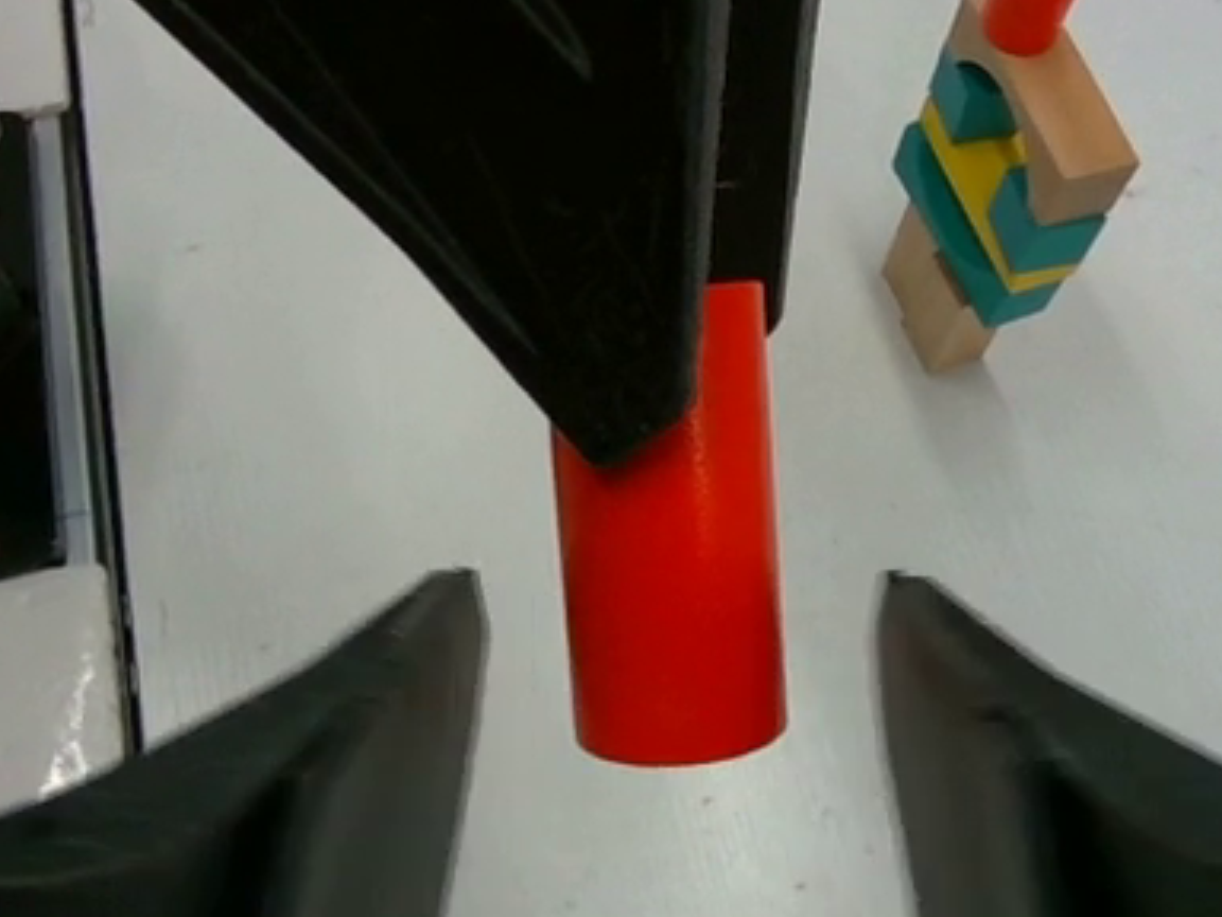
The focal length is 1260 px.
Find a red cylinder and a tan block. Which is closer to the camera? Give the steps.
Red cylinder: at (666, 533), depth: about 12.8 cm
Tan block: at (943, 326), depth: about 45.6 cm
Depths: 12.8 < 45.6
Answer: red cylinder
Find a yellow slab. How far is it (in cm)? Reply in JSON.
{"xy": [978, 167], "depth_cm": 41.2}
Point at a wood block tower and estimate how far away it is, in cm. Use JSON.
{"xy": [972, 240], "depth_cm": 42.5}
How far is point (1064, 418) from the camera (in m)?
0.47
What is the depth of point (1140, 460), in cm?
46.9
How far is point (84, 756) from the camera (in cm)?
39.9
